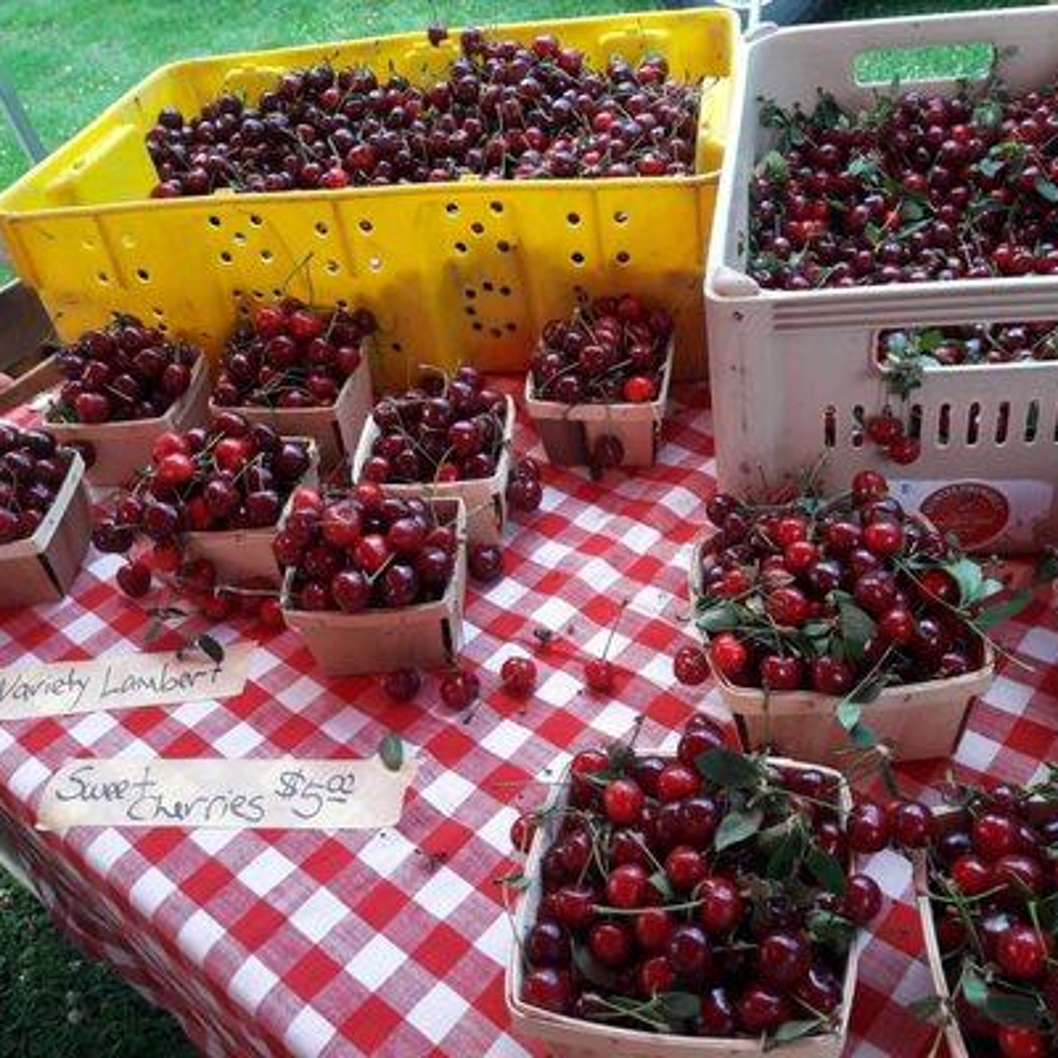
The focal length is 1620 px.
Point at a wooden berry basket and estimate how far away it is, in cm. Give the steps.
Position in the image: (884, 715)
Edges: (723, 699), (964, 720)
Span in pixels = √((964 - 723)² + (720 - 699)²) = 242 px
Physical span ≈ 12.8 cm
Depth = focal length · physical span / span in pixels = 1620 · 12.8 / 242 = 85.7 cm
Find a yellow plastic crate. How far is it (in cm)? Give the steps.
Position in the image: (379, 234)
Edges: (9, 239), (712, 197)
Span in pixels = √((712 - 9)² + (239 - 197)²) = 704 px
Physical span ≈ 50.4 cm
Depth = focal length · physical span / span in pixels = 1620 · 50.4 / 704 = 116.0 cm
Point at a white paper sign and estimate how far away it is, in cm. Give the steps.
Position in the image: (226, 794)
Edges: (43, 794), (406, 792)
Span in pixels = √((406 - 43)² + (794 - 792)²) = 363 px
Physical span ≈ 21.0 cm
Depth = focal length · physical span / span in pixels = 1620 · 21.0 / 363 = 93.7 cm
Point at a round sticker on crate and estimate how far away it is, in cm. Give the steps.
Position in the image: (969, 511)
Edges: (919, 503), (1009, 519)
Span in pixels = √((1009 - 919)² + (519 - 503)²) = 91 px
Physical span ≈ 5.5 cm
Depth = focal length · physical span / span in pixels = 1620 · 5.5 / 91 = 97.9 cm
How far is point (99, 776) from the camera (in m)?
0.95
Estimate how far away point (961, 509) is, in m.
0.97
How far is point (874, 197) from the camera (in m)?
1.10
